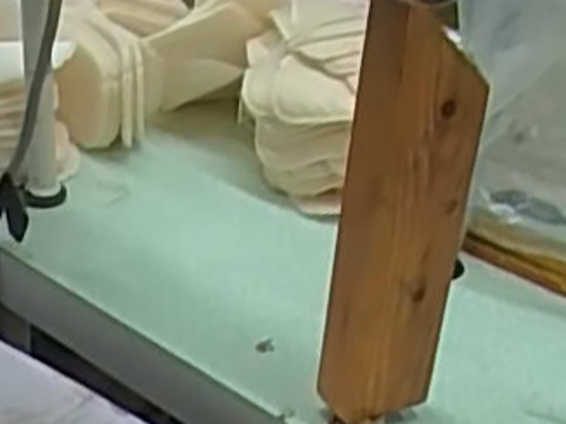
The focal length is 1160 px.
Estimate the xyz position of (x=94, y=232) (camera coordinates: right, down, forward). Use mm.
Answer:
(-107, 12, 653)

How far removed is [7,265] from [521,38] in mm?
301

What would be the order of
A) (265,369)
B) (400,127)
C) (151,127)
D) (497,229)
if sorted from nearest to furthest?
(400,127) → (265,369) → (497,229) → (151,127)

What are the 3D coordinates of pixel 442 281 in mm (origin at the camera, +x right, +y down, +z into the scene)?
(68, 30, 501)

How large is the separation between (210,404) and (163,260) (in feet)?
0.392

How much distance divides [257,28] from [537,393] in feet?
1.024

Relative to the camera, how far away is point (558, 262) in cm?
62.4

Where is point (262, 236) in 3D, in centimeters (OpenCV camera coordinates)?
(-1.2, 1.4, 66.3)

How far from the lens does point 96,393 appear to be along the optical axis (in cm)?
56.8

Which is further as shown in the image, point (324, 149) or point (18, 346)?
point (324, 149)

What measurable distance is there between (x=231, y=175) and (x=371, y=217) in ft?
0.839

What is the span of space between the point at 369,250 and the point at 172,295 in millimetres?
151

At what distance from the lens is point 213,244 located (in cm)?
65.4

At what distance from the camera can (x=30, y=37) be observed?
23.06 inches

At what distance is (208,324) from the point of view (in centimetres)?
58.1

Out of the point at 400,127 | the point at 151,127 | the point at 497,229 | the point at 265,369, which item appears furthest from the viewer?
the point at 151,127

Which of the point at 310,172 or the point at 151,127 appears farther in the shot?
the point at 151,127

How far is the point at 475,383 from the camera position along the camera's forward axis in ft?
1.859

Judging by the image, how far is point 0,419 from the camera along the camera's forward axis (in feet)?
1.796

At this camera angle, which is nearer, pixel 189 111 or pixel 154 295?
pixel 154 295

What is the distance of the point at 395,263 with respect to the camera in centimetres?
48.5

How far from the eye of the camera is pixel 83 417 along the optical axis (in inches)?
21.75

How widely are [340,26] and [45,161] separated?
0.191 meters
